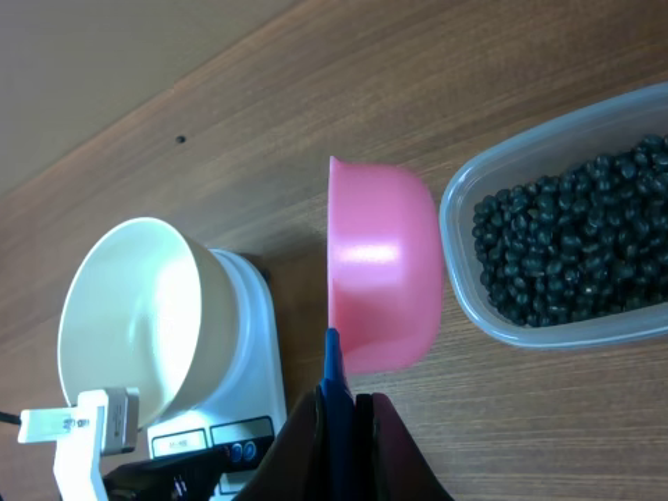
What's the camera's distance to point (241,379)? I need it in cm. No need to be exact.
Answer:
38 centimetres
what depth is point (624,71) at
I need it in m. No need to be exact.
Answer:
0.30 metres
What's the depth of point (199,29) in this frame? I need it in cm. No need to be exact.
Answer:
51 centimetres
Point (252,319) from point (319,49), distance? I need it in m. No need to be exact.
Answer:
0.28 metres
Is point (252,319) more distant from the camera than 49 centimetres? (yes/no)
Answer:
No
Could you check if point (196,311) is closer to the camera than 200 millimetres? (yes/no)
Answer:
No
